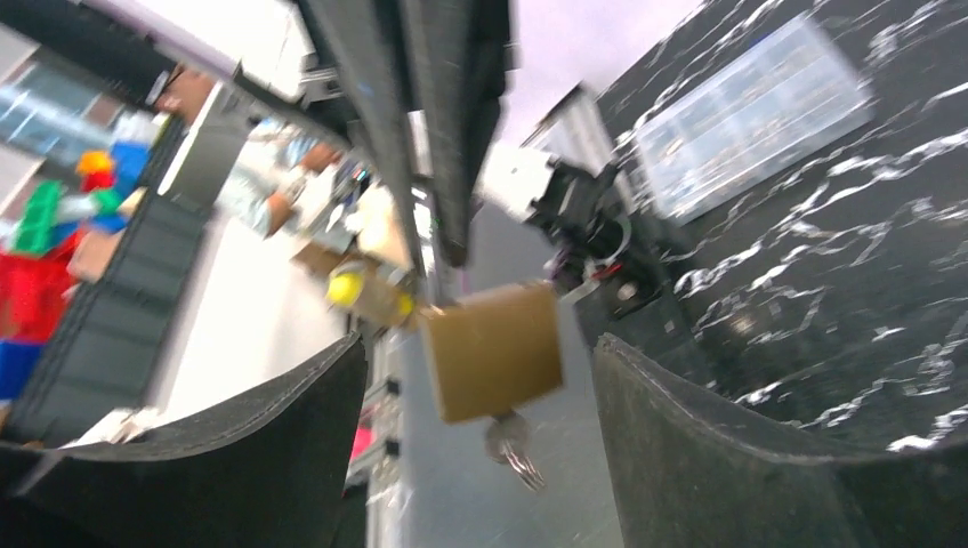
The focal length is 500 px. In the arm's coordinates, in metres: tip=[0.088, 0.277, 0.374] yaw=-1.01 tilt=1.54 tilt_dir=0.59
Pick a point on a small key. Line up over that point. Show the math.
Small key: at (506, 438)
Going straight down, the gripper lands at: (847, 512)
Error right in the image ≈ -0.002 m
Error up in the image ≈ -0.026 m (as if seen from straight overhead; perspective puts the point's pixel above the landing spot)
Image right, in the arm's axes = (cos(yaw), sin(yaw)) = (cos(-1.01), sin(-1.01)) = (0.532, -0.847)
Image up, in the arm's axes = (-sin(yaw), cos(yaw)) = (0.847, 0.532)
Move = error right × image right + error up × image up = -0.002 × (0.532, -0.847) + (-0.026) × (0.847, 0.532) = (-0.023, -0.012) m
Target = tip + move = (0.088, 0.277) + (-0.023, -0.012) = (0.065, 0.265) m
Length of the move = √((-0.023)² + (-0.012)²) = 0.026 m
Lined up to begin with (within 0.02 m)? 0.026 ≥ 0.02, so no
